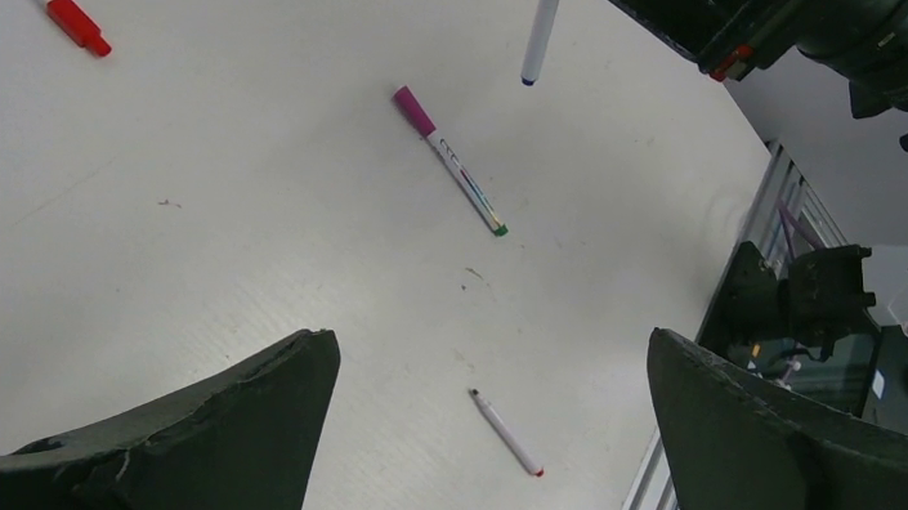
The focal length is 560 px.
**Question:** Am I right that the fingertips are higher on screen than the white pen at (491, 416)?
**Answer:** Yes.

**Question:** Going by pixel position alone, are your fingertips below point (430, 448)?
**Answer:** No.

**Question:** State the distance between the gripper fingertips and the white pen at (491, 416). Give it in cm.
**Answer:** Approx. 28.1 centimetres.

